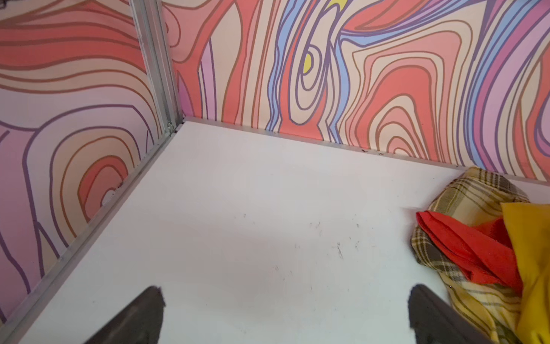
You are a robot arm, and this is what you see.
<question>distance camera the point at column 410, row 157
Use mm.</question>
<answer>Roughly 505 mm</answer>
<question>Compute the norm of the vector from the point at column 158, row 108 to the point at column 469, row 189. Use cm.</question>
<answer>Roughly 57.3 cm</answer>
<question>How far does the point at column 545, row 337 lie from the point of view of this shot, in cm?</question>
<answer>Roughly 22.2 cm</answer>
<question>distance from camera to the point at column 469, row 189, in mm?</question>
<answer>Roughly 391 mm</answer>
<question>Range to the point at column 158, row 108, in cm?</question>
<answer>Roughly 51.2 cm</answer>
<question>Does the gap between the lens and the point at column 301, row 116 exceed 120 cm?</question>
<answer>No</answer>
